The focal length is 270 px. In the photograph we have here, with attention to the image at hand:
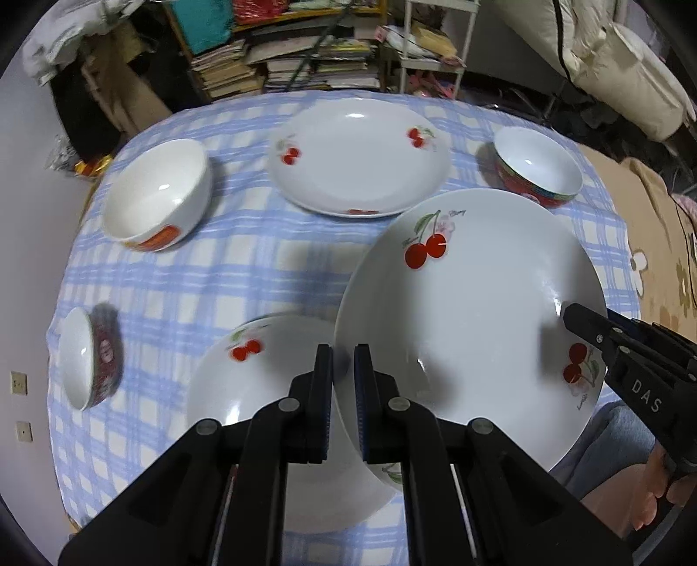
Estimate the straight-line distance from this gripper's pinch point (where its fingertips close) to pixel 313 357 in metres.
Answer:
0.072

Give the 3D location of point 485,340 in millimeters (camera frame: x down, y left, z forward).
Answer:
(35, -86, 146)

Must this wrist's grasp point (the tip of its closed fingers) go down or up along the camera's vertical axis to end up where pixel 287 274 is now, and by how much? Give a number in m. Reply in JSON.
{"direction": "up", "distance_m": 0.042}

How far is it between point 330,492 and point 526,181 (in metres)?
0.309

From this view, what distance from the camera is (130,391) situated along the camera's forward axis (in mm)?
195

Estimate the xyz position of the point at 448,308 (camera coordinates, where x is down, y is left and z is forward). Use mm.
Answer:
(15, -61, 149)

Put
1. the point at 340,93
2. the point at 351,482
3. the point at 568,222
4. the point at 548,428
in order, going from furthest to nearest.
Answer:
the point at 340,93
the point at 568,222
the point at 351,482
the point at 548,428

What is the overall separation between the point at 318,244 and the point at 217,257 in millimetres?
95

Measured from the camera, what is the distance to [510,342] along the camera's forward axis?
0.144 meters

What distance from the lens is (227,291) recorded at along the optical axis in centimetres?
21.6

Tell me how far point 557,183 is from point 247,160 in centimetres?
35.7

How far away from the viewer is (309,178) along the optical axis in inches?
9.96

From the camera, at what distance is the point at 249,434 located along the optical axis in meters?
0.062

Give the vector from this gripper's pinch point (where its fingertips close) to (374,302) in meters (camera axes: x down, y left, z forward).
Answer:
(-0.025, -0.015, 0.005)

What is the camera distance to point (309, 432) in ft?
0.228

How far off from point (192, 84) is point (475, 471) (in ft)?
3.755

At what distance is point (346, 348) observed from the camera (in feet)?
0.403

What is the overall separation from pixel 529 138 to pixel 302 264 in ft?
0.944

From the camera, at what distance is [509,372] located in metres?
0.140

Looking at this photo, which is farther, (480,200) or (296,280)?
(296,280)

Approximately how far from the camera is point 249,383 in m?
0.195

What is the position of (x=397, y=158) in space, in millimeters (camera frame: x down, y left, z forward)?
(-133, -56, 260)

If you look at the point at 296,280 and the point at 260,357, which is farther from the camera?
the point at 296,280

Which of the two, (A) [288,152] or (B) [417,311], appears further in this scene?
(A) [288,152]

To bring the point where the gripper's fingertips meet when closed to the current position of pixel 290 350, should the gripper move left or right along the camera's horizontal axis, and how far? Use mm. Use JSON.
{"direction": "left", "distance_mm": 41}

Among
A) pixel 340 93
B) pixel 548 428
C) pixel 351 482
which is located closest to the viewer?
pixel 548 428

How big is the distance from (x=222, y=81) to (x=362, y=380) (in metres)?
1.033
